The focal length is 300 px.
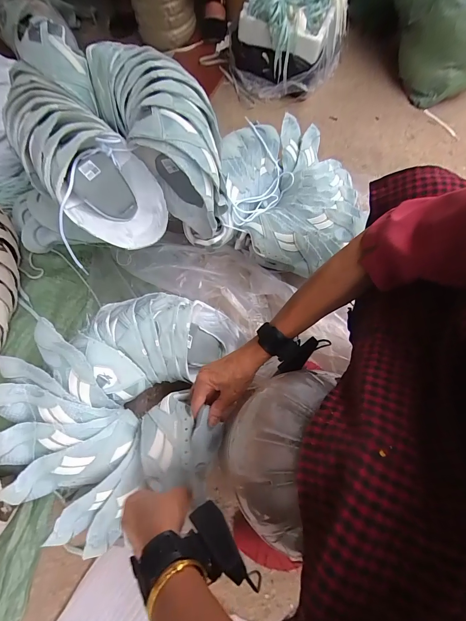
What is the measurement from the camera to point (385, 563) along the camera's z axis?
0.628 feet

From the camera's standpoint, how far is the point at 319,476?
9.19 inches

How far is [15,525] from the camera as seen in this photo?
463 millimetres

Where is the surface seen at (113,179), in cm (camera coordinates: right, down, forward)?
(-20.6, -22.3, 52.0)

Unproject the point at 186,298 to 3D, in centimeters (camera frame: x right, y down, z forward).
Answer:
(-9.8, -2.3, 62.7)

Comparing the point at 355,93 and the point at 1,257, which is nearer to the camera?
the point at 1,257

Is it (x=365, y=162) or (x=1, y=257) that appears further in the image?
(x=365, y=162)

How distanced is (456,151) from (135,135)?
1013 millimetres

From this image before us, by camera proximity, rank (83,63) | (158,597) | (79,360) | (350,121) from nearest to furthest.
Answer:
(158,597), (79,360), (83,63), (350,121)

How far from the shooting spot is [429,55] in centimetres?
94.6

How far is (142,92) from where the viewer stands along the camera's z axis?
19.57 inches

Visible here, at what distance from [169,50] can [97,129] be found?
851mm

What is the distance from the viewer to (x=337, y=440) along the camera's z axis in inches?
9.05

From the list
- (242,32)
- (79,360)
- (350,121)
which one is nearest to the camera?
(79,360)

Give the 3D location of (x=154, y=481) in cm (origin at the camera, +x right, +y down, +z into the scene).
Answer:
(-11.2, 24.7, 41.5)

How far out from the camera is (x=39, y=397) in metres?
0.440

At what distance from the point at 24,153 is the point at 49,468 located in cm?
49.9

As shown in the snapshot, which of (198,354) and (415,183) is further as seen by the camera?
(198,354)

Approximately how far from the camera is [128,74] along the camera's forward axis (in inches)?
20.38

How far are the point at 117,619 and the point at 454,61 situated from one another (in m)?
1.621

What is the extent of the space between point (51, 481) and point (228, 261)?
53.3 centimetres

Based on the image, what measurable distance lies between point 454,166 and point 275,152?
0.637m

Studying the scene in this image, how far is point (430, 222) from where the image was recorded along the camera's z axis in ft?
0.962
